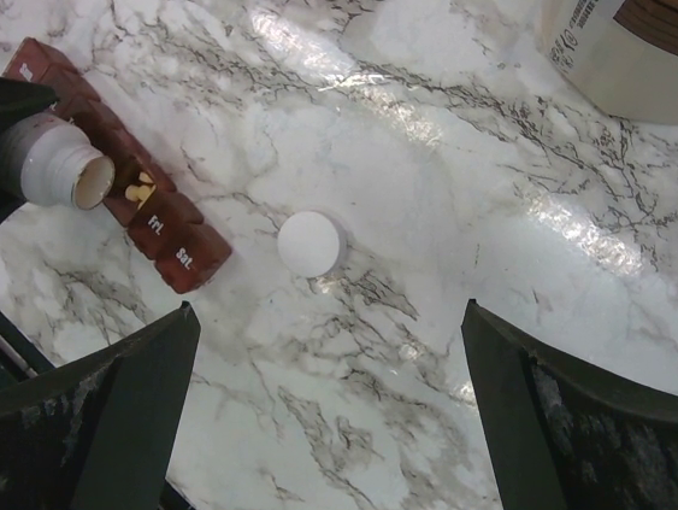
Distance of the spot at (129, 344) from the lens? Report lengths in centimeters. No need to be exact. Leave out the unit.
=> 11
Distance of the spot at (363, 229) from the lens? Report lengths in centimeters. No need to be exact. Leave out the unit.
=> 27
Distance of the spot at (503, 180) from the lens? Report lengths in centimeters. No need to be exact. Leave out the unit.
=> 25
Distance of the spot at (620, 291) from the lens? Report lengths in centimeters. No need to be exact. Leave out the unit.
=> 23
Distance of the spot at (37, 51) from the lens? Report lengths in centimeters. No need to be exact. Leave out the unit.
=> 31
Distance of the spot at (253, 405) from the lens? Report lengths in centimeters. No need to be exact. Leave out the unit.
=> 31
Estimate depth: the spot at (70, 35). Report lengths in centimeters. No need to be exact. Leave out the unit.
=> 33
